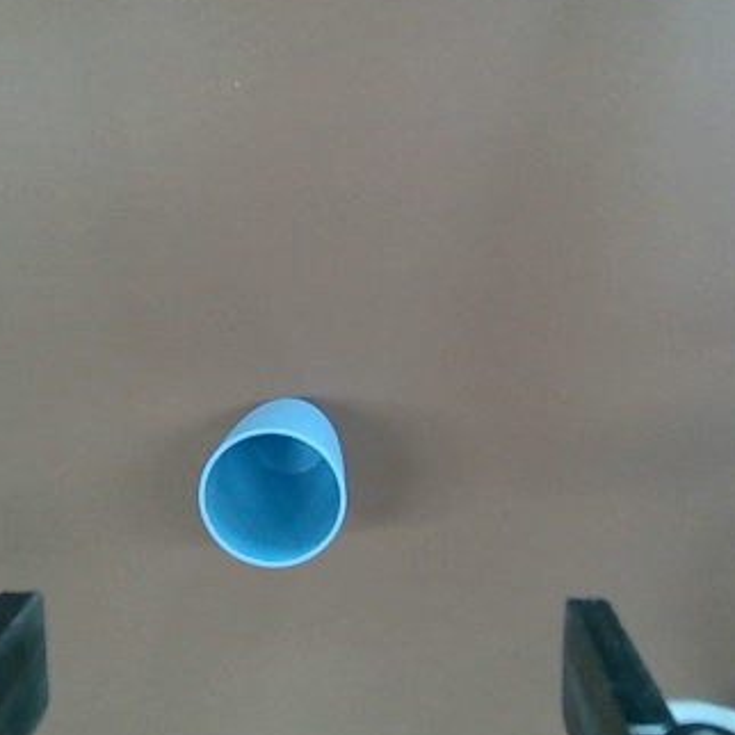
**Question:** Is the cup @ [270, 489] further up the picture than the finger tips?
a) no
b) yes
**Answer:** b

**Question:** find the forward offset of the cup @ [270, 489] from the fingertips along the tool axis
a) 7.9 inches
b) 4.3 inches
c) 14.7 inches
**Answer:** c

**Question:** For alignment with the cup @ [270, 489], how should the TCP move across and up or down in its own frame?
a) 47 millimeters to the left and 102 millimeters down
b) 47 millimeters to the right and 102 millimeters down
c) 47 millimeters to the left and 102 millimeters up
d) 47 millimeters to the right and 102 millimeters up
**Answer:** a

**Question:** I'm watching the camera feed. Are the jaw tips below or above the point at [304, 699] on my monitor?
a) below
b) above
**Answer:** b

